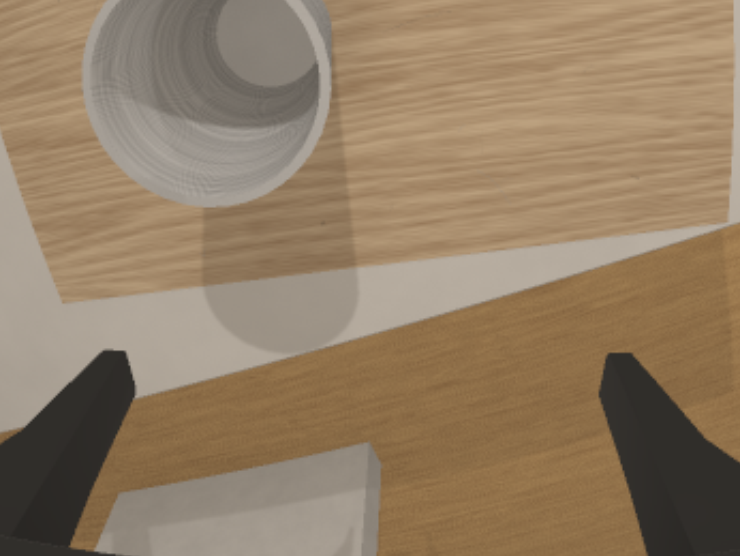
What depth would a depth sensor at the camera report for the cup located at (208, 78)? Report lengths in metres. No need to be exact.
roughly 0.25 m
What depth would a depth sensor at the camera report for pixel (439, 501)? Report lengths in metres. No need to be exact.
roughly 1.60 m
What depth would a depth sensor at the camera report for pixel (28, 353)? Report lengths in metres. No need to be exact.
roughly 0.36 m
